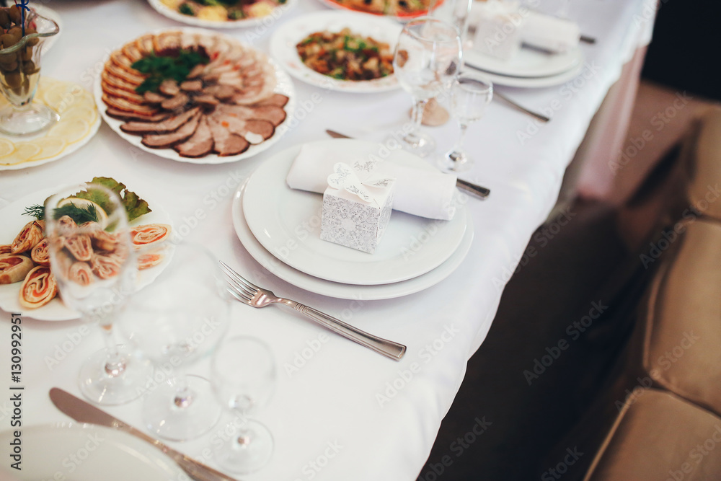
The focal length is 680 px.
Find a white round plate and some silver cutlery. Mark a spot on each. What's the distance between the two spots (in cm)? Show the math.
White round plate: at (338, 286), depth ≈ 69.4 cm
Silver cutlery: at (313, 314), depth ≈ 68.3 cm
Gap across the image ≈ 3.6 cm
Depth gap = 69.4 − 68.3 = 1.1 cm
Straight-line distance = √(gap across the image² + depth gap²) = √(3.6² + 1.1²) = 3.8 cm
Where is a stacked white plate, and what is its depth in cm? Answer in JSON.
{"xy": [337, 265], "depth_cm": 70.6}
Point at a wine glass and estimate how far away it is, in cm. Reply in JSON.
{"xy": [96, 280], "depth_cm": 55.9}
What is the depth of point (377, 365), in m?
0.664
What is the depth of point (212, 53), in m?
1.011
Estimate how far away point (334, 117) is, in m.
0.976
